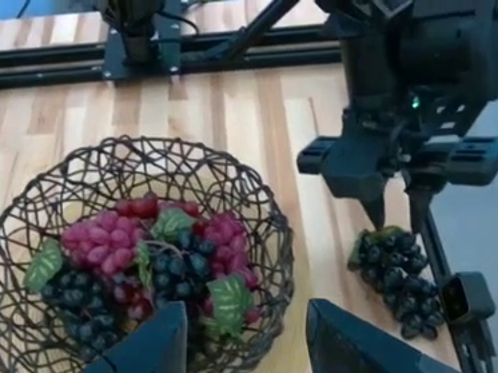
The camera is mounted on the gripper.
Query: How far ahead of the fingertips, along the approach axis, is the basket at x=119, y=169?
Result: About 0.420 m, forward only.
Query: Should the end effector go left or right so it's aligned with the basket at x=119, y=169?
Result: For the basket at x=119, y=169, it's left.
